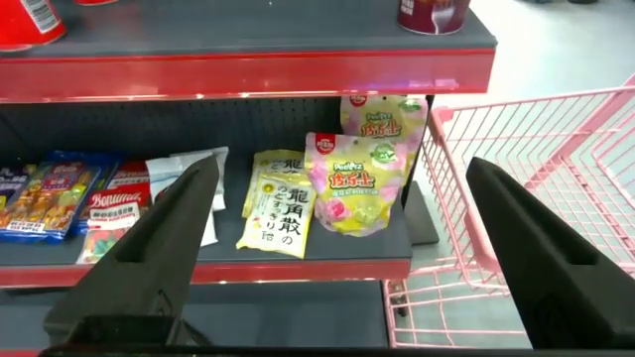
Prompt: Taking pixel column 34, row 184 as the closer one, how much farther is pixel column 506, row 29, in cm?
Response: 170.9

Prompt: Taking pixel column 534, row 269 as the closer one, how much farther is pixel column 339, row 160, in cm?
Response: 46.9

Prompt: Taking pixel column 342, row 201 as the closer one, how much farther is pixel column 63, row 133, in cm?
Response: 15.2

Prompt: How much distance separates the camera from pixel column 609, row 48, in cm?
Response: 219.9

